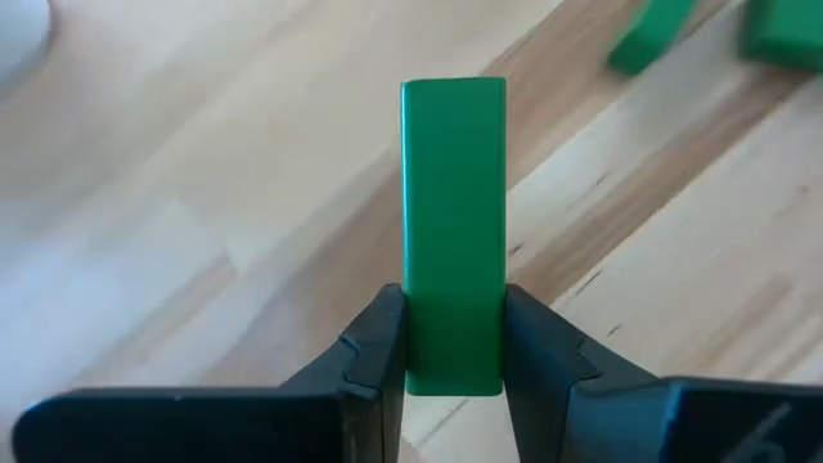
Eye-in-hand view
The true length of the green bar block located at (453, 130), not its pixel size, is 69mm.
Edge to edge, the green bar block located at (453, 130) spans 22mm.
